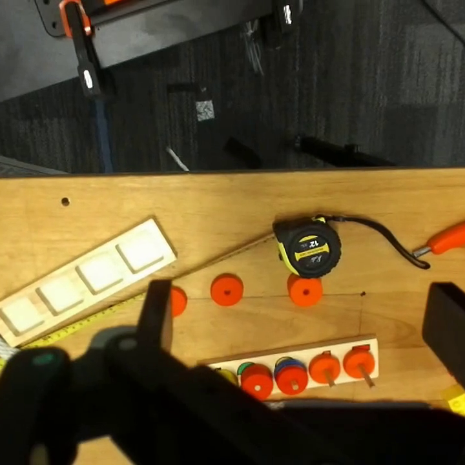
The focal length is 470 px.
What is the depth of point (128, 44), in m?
0.541
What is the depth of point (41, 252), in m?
0.514
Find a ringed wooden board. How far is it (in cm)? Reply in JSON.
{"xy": [10, 239], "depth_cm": 50.8}
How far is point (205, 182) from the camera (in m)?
0.498
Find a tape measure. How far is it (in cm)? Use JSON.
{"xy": [309, 241], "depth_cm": 48.9}
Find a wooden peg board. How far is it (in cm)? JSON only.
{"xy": [136, 254], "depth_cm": 51.4}
